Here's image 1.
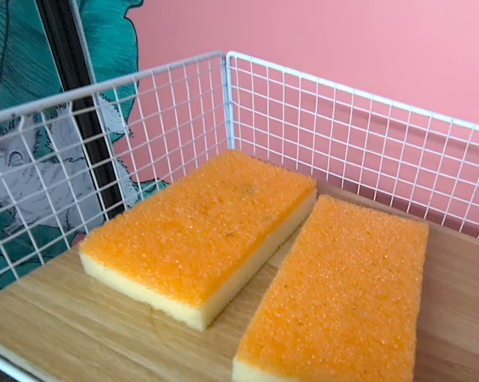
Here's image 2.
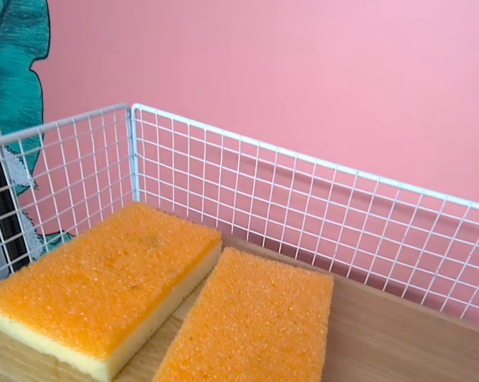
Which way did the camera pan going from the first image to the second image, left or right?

right

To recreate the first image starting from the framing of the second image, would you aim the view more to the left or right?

left

